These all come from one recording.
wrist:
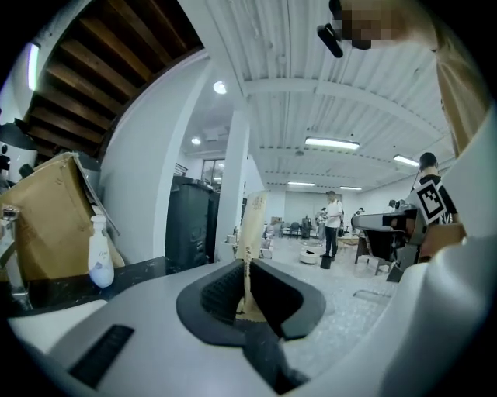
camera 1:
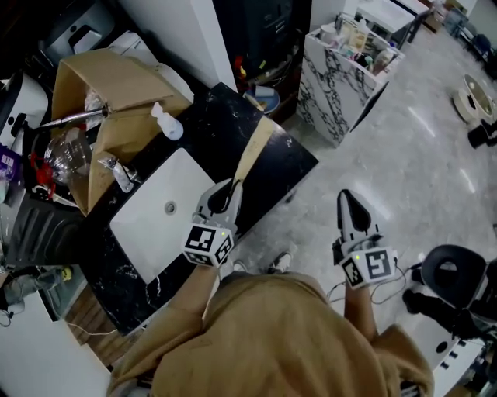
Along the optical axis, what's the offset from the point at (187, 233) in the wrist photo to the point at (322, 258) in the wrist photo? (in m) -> about 1.30 meters
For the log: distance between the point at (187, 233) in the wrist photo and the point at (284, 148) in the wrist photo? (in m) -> about 3.20 meters
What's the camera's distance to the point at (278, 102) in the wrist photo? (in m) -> about 1.62 meters
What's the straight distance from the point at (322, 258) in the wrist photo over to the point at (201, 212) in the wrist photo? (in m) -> about 2.67 meters
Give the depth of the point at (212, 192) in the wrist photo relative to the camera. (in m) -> about 1.42 meters
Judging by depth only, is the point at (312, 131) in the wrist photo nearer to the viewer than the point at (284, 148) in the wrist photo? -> yep
